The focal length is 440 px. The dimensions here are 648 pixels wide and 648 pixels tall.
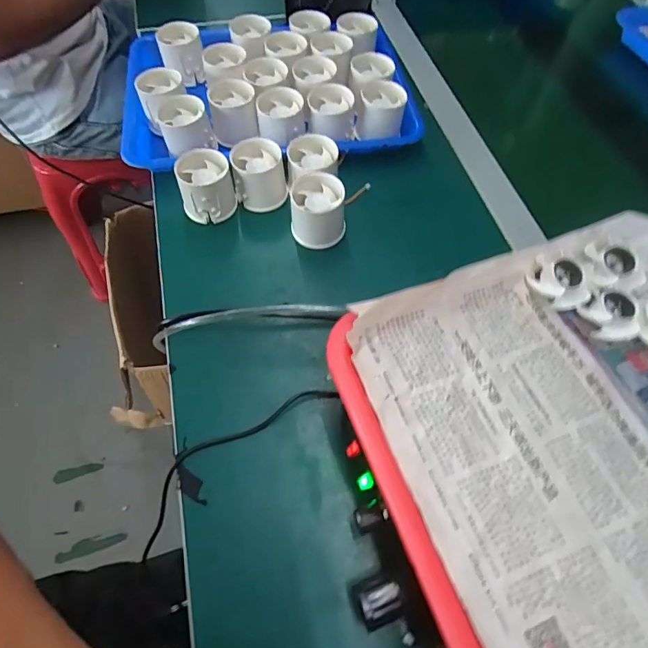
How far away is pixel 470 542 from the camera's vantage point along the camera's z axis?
0.789 feet

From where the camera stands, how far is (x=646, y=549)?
23.9cm

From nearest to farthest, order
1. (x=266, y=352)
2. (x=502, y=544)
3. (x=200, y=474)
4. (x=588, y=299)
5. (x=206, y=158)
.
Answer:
(x=502, y=544) < (x=588, y=299) < (x=200, y=474) < (x=266, y=352) < (x=206, y=158)

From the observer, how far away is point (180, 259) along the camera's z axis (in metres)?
0.474

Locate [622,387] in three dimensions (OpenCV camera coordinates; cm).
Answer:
(19.5, 4.1, 28.6)

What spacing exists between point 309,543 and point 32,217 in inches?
57.42

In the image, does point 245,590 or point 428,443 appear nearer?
point 428,443

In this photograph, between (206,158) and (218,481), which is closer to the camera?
(218,481)

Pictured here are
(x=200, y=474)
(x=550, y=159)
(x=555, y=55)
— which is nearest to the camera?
(x=200, y=474)

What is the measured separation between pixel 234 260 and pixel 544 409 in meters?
0.321

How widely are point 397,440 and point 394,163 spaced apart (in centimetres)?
34.1

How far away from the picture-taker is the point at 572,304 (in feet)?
1.018

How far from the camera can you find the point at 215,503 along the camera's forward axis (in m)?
0.333

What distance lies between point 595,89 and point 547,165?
289 millimetres

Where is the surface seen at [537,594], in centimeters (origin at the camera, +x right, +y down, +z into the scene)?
(11.2, 14.2, 23.0)

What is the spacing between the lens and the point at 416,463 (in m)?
0.262

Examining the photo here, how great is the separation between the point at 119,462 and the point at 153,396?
40.5cm

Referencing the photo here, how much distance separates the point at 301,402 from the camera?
36.8 centimetres

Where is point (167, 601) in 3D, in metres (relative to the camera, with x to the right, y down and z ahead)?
(-0.152, 0.268, 0.431)

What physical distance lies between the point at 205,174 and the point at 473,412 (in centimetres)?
34.5

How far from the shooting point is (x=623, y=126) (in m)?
1.106

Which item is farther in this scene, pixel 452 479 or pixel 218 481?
pixel 218 481

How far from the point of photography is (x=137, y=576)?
452 millimetres
